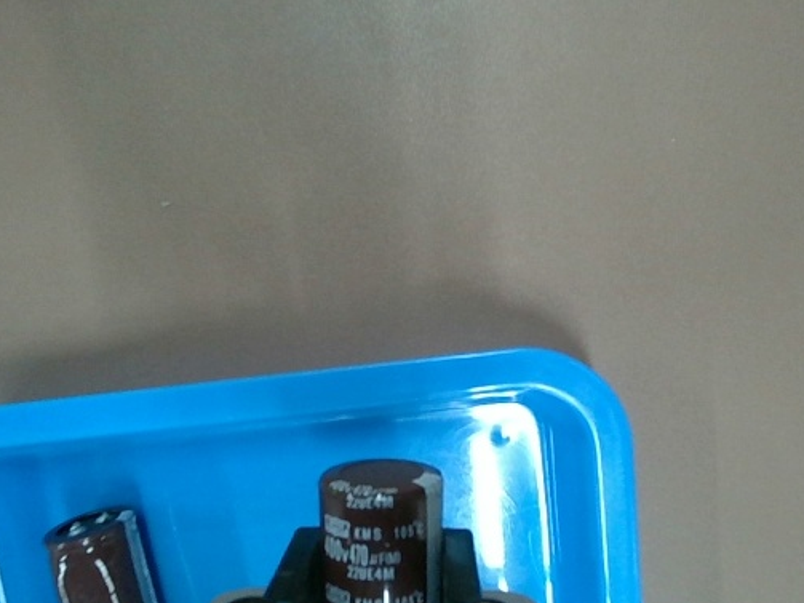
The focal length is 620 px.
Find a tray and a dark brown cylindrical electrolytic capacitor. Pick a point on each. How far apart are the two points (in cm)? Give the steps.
Tray: at (218, 464), depth ≈ 23.1 cm
Dark brown cylindrical electrolytic capacitor: at (378, 504), depth ≈ 13.5 cm
Gap in the image plane ≈ 6.7 cm
Depth gap = 23.1 − 13.5 = 9.6 cm
Straight-line distance = √(gap in the image plane² + depth gap²) = √(6.7² + 9.6²) = 11.7 cm
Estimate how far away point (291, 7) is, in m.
0.209
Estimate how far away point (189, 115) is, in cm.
21.4
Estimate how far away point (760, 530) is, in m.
0.242
